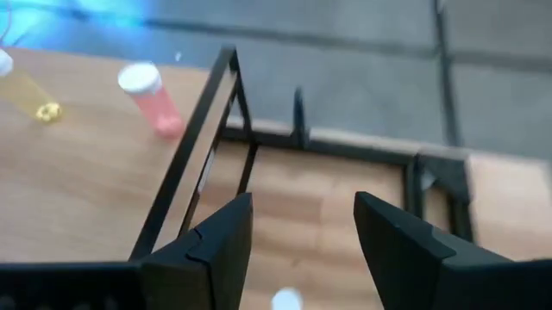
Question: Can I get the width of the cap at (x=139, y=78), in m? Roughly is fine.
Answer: about 0.03 m

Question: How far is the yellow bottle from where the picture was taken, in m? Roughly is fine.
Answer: about 0.23 m

